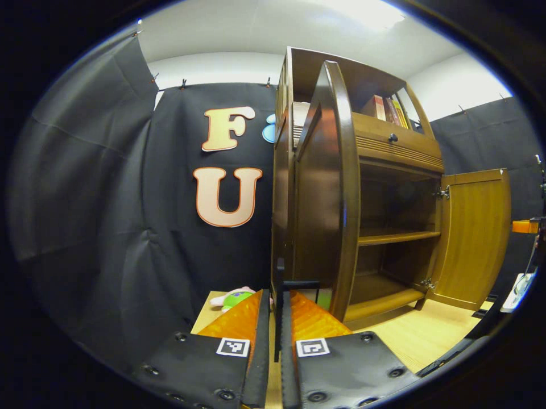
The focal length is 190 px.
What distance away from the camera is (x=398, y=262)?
655 millimetres

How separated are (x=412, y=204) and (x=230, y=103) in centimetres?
109.9

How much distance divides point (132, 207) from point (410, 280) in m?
1.269

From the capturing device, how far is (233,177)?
2.793ft

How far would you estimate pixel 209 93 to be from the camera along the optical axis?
87.6 cm

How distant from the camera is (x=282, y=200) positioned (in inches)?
17.28

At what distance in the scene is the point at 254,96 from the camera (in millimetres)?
910

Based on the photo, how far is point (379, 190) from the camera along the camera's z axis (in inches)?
30.16

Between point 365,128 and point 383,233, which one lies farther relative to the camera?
point 383,233

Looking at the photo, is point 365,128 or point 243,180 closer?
point 365,128

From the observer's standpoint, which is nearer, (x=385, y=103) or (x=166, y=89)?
(x=385, y=103)

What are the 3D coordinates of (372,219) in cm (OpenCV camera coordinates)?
(46.9, 8.0, 76.8)

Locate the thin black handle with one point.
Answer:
[278,283]

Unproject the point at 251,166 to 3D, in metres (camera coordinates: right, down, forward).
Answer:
(-0.104, -0.213, 0.866)

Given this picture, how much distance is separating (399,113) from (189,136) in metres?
1.051

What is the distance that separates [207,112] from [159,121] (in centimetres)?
28.8

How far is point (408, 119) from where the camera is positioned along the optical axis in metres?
0.568

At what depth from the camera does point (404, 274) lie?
0.594m
